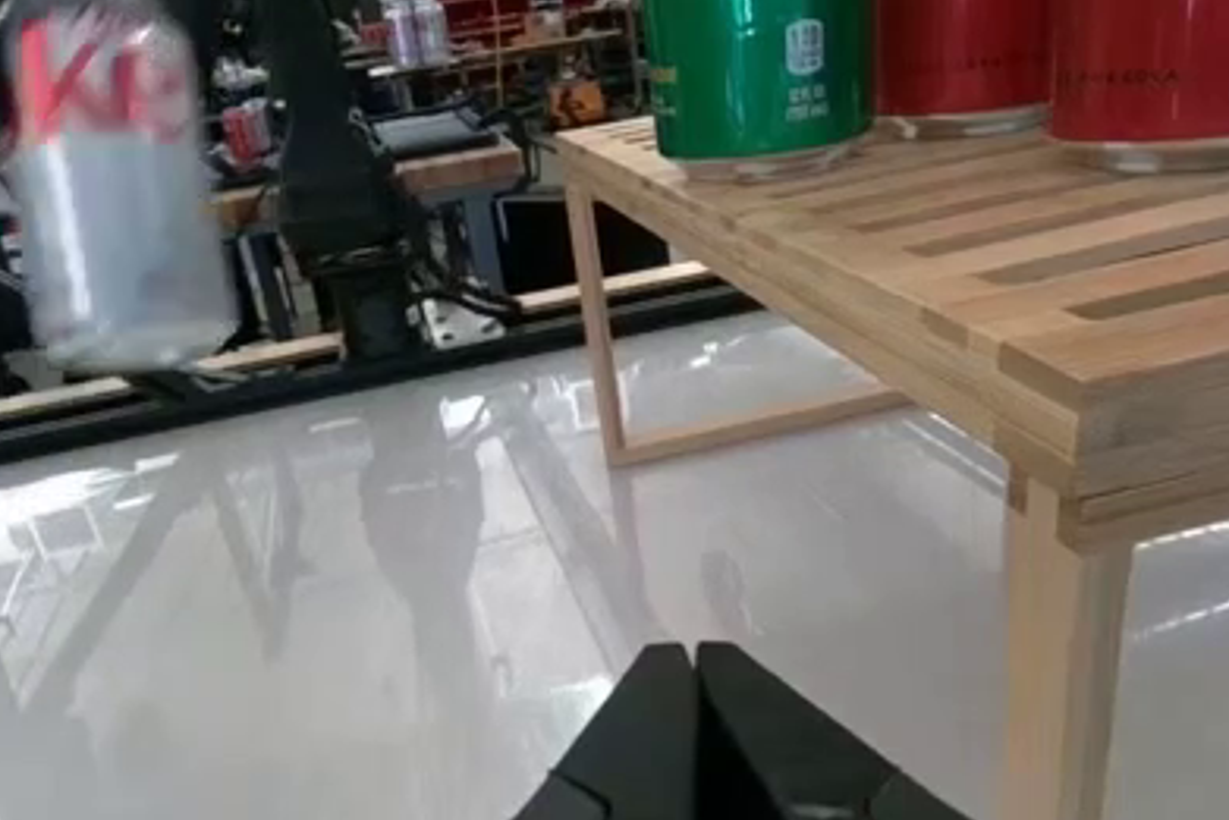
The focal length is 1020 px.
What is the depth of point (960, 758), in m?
0.319
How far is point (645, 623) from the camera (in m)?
0.415
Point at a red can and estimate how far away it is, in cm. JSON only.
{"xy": [960, 17], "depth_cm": 29.6}
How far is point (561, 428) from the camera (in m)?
0.615
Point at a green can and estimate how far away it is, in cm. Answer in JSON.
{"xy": [759, 29], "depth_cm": 27.2}
